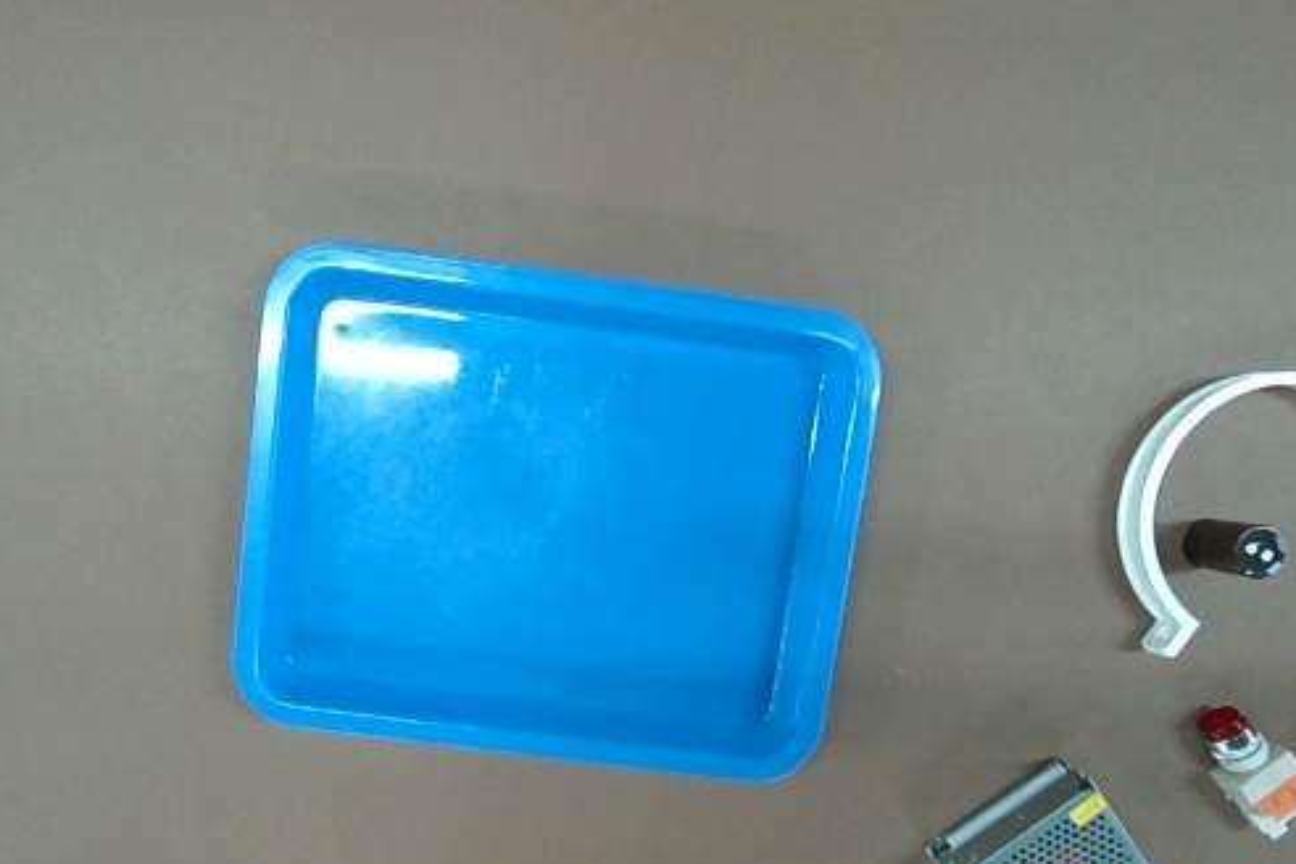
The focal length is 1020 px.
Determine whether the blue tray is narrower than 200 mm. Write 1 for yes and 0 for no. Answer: 0
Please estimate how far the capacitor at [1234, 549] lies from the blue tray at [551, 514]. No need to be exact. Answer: ~376 mm
